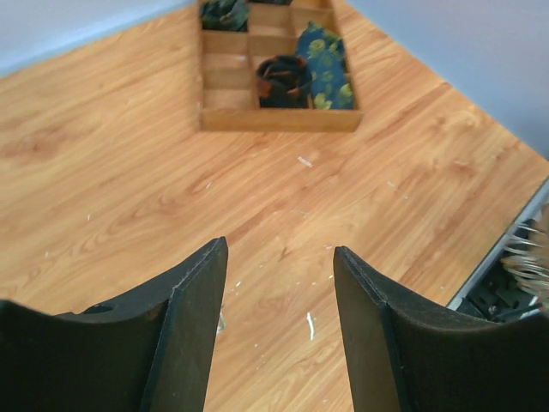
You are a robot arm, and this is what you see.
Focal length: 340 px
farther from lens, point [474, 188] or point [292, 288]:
point [474, 188]
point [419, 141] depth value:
59.5 cm
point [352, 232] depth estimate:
49.6 cm
